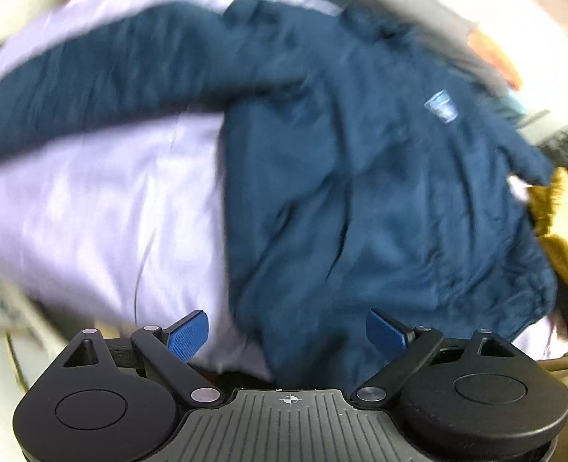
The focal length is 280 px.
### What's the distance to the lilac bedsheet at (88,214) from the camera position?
20.9 cm

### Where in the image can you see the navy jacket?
(353,184)

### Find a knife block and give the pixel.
Knife block not found

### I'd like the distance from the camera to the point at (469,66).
71.4 cm

